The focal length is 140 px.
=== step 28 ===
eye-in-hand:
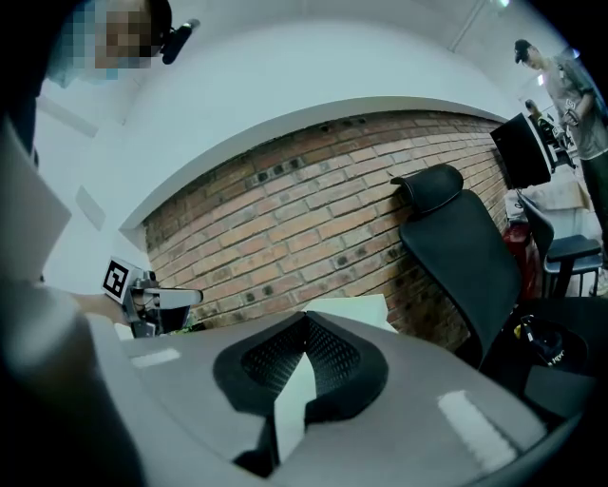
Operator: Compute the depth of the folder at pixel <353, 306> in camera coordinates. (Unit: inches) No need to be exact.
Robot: Roughly 13 inches.
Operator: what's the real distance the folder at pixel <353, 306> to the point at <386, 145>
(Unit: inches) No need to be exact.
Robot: They're about 26 inches apart.
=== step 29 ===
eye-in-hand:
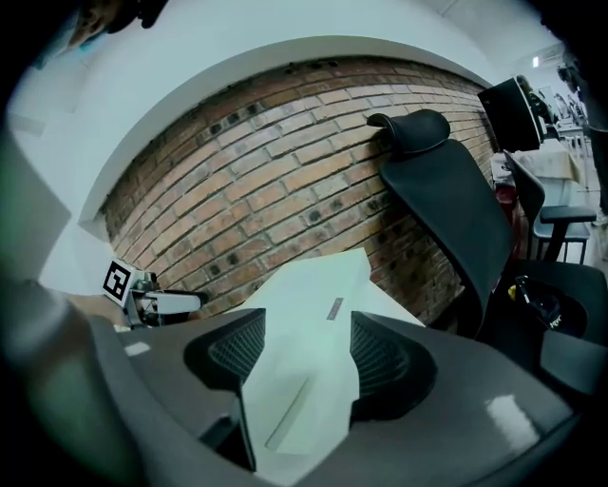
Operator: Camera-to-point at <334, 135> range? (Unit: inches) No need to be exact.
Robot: It's 16 inches away.
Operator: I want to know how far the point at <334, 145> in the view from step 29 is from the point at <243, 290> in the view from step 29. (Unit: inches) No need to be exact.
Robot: The distance is about 22 inches.
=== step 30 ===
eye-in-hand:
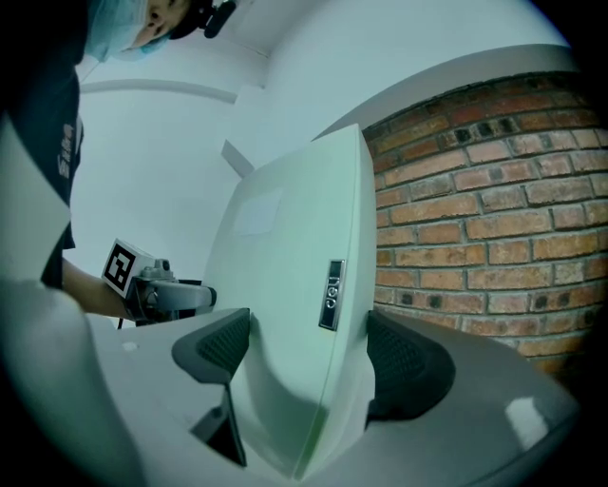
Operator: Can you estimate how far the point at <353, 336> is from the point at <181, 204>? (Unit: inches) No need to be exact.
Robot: Around 32 inches, point to point.
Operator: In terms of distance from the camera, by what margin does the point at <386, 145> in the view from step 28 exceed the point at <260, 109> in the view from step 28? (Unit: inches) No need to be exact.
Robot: The gap is 5 inches.
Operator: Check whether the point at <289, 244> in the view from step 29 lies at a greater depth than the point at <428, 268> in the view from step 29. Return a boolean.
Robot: False
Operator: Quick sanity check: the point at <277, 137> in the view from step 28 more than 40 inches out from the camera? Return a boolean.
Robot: False
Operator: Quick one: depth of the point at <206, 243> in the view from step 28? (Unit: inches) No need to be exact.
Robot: Its depth is about 20 inches.
